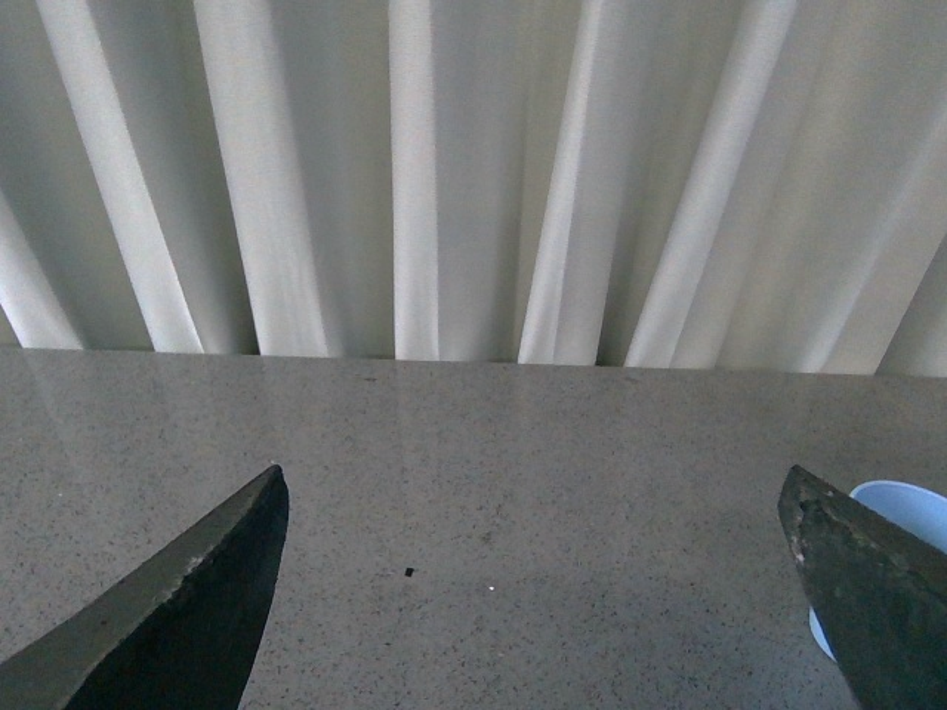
Lateral offset direction of the blue cup at pixel (906, 511) relative to the TCP: left or right? -> Right, that's it.
how far forward along the gripper's axis is the blue cup at pixel (906, 511) relative to the finger tips
Report lengths in millimeters. No need to be exact. -> Around 179 mm forward.
